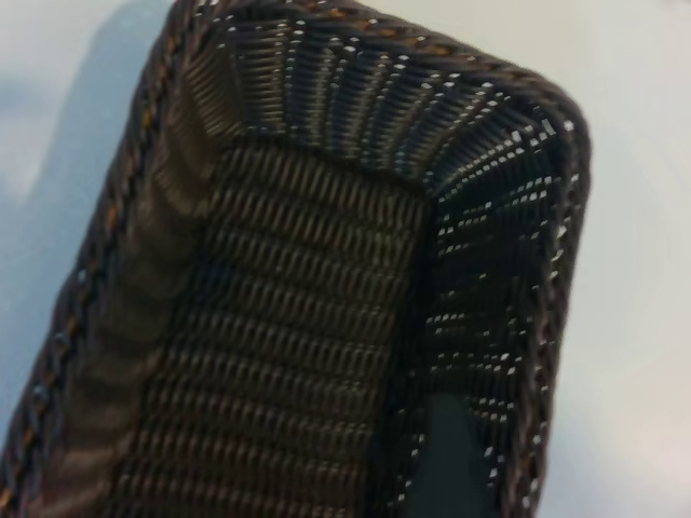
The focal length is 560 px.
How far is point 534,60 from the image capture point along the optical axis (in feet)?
1.326

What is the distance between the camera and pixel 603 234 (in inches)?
15.42

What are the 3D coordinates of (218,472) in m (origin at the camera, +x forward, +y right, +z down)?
(0.292, -0.070, 0.118)

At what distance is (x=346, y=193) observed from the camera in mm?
334

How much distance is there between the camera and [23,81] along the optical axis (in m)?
0.346

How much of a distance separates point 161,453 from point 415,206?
0.642ft

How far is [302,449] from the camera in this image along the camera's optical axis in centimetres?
30.4

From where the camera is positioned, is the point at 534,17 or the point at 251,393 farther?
the point at 534,17

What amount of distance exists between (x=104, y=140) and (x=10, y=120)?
0.178 feet

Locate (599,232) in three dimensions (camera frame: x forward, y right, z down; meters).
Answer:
(0.391, 0.172, -0.009)

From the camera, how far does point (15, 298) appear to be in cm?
31.6

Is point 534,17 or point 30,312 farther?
point 534,17

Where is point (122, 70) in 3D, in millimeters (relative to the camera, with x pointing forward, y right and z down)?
(354, -145, -110)

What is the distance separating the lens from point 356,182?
0.337 metres

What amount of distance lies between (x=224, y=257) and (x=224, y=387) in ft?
0.233

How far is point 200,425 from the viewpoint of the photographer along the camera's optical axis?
29.4cm

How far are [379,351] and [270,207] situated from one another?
10.4cm

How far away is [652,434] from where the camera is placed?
38.0 centimetres

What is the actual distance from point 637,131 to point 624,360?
167mm

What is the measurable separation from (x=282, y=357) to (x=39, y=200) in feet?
0.564

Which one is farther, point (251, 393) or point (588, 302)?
point (588, 302)
